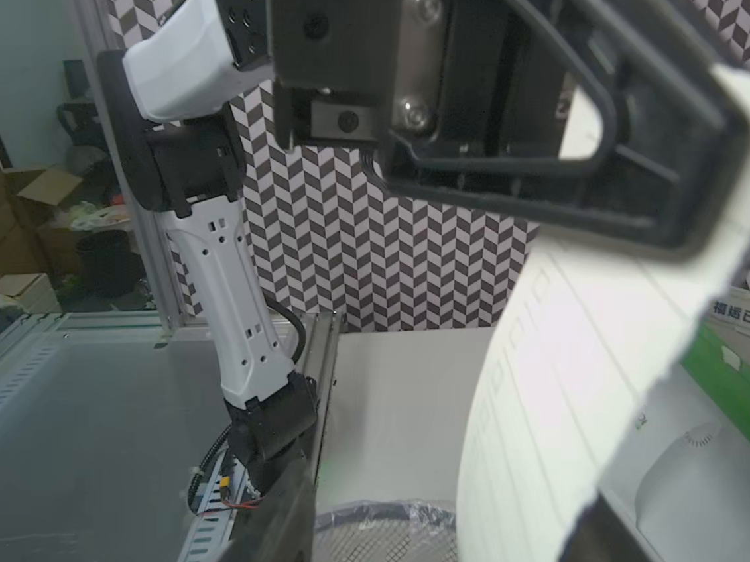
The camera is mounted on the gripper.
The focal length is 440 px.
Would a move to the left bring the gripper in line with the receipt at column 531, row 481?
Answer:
No
